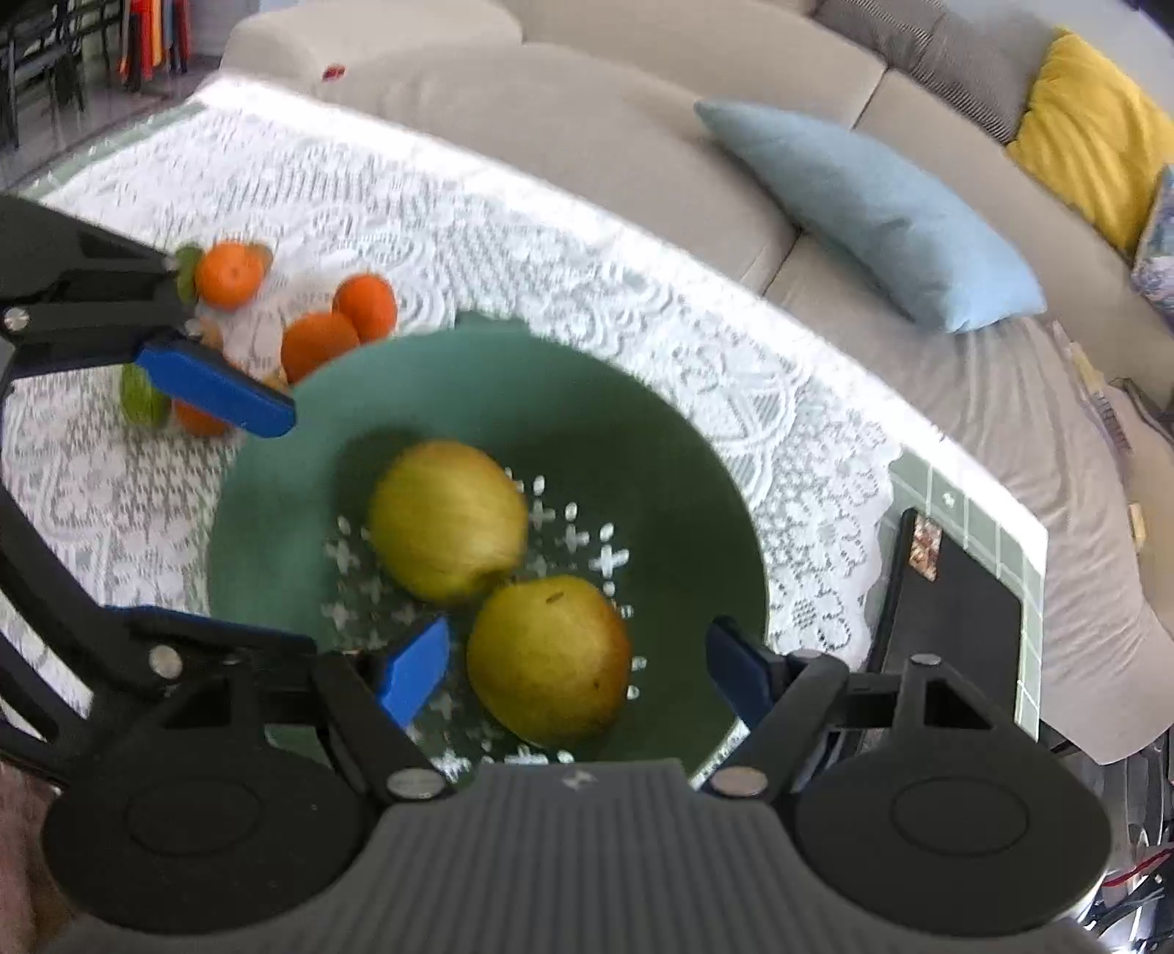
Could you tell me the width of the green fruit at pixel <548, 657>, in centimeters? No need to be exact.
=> 6 centimeters
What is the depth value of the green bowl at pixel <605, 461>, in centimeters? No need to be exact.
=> 24 centimeters
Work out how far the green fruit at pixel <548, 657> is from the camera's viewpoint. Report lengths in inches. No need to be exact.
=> 7 inches
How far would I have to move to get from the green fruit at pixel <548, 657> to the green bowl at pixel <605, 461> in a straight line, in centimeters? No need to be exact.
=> 10 centimeters
